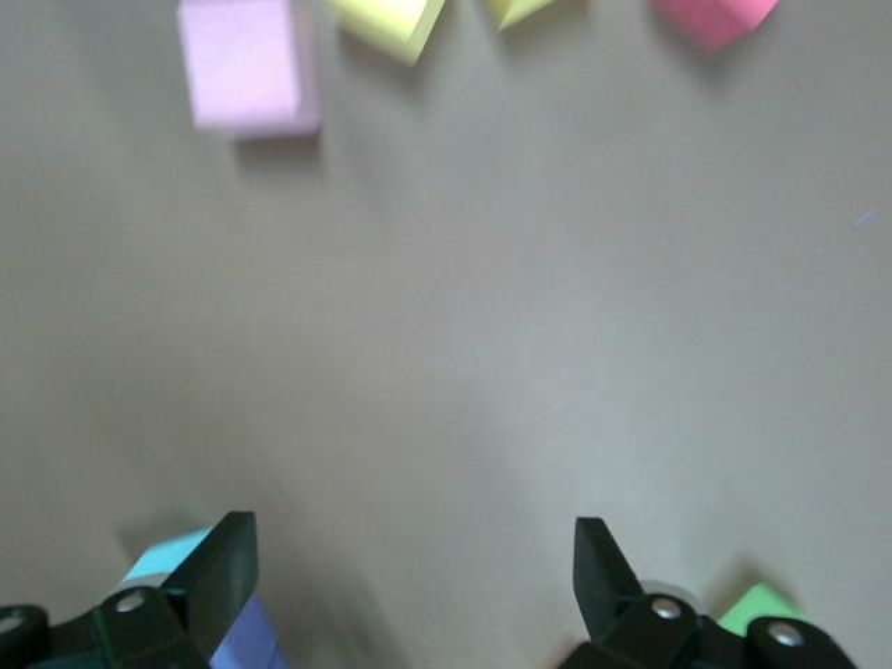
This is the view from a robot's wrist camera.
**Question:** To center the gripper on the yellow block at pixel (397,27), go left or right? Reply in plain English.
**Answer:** To grasp the yellow block at pixel (397,27), the jaws have to slide left.

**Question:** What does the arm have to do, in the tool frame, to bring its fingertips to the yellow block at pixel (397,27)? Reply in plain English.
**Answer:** In the gripper frame, the offset from the fingertips to the yellow block at pixel (397,27) is 19 mm left, 222 mm up and 151 mm forward.

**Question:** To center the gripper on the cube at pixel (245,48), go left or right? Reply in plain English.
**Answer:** To grasp the cube at pixel (245,48), the jaws have to slide left.

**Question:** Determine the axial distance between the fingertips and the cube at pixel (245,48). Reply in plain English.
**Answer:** The approach-axis offset between the TCP and the cube at pixel (245,48) is 152 mm.

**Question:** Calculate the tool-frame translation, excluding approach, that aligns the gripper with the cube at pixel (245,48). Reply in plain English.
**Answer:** Aligning the claw with the cube at pixel (245,48) in gripper coordinates takes 103 mm left and 212 mm up.

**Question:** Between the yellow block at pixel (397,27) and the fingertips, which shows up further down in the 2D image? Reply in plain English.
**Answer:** The fingertips are further down in the 2D image.

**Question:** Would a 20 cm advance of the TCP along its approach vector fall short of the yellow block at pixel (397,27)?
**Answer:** No

